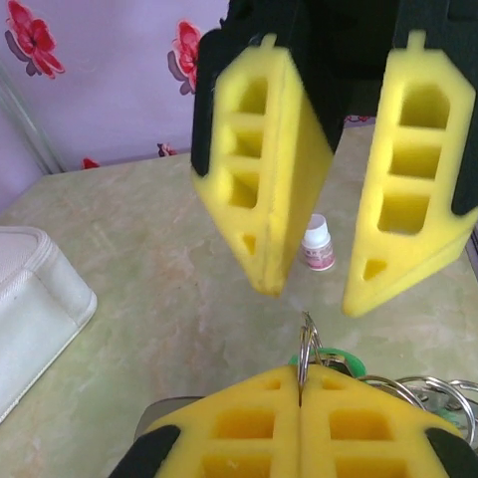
If this photo were rotated 360 degrees, which side would the small white vial at [317, 241] be on, left or right? right
For someone being photographed and looking back at this camera, is the white case at [35, 303] on their right or left? right
